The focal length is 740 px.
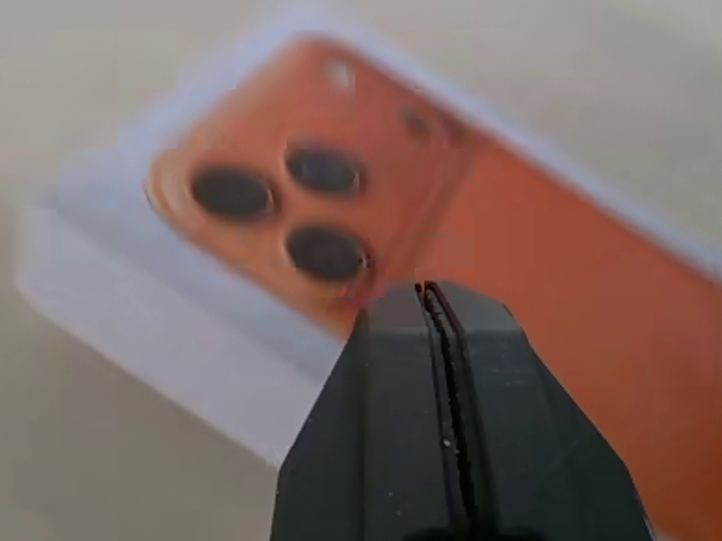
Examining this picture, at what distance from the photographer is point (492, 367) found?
7.1 cm

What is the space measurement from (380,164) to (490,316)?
0.068 metres

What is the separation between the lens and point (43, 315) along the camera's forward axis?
0.429 ft

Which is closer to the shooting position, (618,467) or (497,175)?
(618,467)

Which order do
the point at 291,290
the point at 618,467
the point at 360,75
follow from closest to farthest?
1. the point at 618,467
2. the point at 291,290
3. the point at 360,75

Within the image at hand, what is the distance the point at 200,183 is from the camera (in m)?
0.123

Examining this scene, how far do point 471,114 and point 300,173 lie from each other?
2.01 inches

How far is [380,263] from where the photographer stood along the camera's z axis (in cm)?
12.7

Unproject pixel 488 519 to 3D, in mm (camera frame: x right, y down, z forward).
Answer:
(10, 20, 58)

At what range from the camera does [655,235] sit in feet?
0.527

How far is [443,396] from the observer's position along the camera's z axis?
6.9cm

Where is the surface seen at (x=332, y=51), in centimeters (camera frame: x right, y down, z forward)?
(-0.6, -4.9, 16.1)

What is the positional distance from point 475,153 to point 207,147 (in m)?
0.058

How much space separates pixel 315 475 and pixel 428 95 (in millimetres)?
115

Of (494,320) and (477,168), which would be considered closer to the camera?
(494,320)

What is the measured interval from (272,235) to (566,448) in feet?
0.227

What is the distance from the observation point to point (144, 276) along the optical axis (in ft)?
0.361

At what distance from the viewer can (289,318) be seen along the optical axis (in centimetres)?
11.3

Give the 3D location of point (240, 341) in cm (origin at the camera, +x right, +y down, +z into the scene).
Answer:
(-1.8, 1.0, 11.0)

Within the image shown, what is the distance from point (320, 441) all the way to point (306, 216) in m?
0.064

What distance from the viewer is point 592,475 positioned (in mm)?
64

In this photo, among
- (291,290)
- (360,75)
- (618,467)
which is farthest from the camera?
(360,75)
